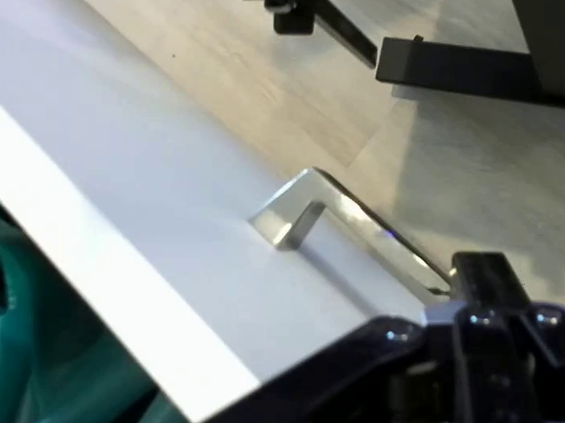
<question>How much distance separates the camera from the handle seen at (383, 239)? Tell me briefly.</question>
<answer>Its depth is about 19.8 centimeters.</answer>
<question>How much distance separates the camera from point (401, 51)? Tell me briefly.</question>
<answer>Its depth is about 93.0 centimeters.</answer>
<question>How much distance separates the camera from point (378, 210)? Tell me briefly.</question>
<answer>Its depth is about 100.8 centimeters.</answer>
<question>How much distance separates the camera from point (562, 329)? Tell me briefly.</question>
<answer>Its depth is about 11.5 centimeters.</answer>
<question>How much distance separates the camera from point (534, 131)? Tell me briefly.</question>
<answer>Its depth is about 88.8 centimeters.</answer>
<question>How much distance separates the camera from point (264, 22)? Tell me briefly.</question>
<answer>Its depth is about 112.8 centimeters.</answer>
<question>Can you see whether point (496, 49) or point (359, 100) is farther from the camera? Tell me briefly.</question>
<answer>Probably point (359, 100).</answer>
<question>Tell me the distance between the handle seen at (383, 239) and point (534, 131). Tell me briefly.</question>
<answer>Estimated: 79.1 centimeters.</answer>
